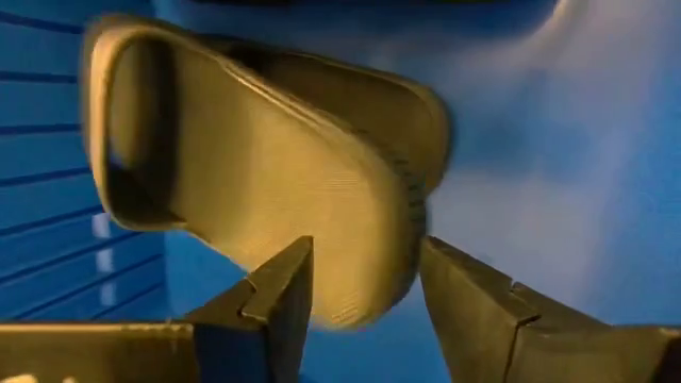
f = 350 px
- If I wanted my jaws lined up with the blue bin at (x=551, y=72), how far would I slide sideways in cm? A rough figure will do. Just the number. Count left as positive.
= -10
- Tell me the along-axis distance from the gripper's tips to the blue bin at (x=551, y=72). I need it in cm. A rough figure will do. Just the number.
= 9
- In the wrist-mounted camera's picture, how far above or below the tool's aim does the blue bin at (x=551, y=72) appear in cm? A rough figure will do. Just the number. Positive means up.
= 5
